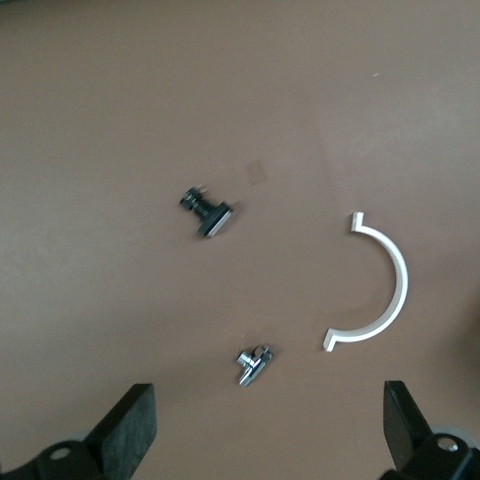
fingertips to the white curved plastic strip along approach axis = 14 inches
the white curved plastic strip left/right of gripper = right
